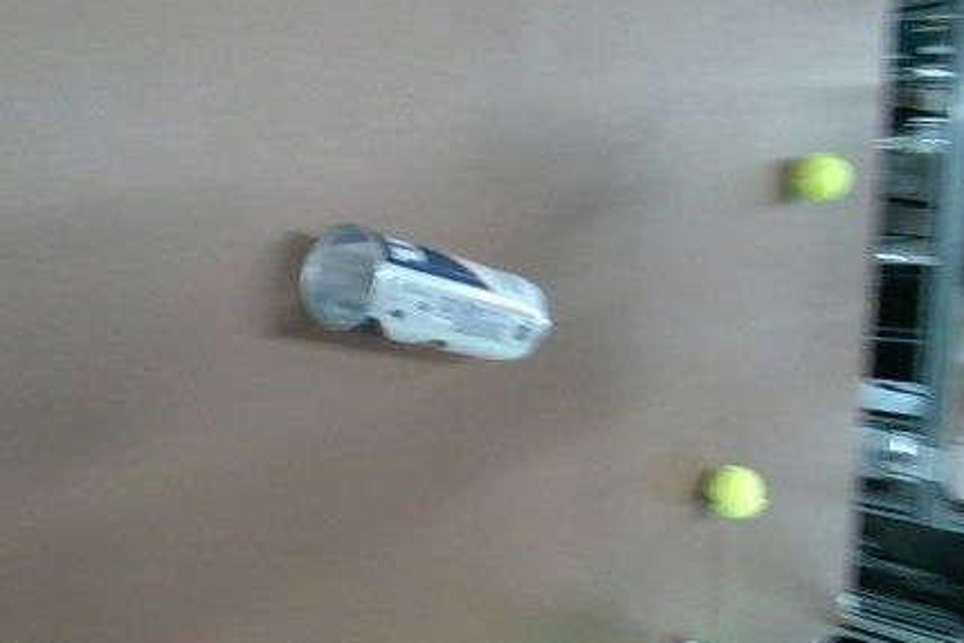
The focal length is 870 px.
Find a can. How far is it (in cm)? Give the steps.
Location: (371, 282)
Opposite edges: (417, 343), (434, 250)
Apparent size = √((434 − 417)² + (343 − 250)²) = 95 px
Actual size ≈ 7.2 cm
Depth = focal length × actual size ÷ apparent size = 870 × 7.2 ÷ 95 = 65.9 cm
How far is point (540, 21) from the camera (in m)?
0.790
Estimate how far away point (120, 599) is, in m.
0.560
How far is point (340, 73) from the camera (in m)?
0.635
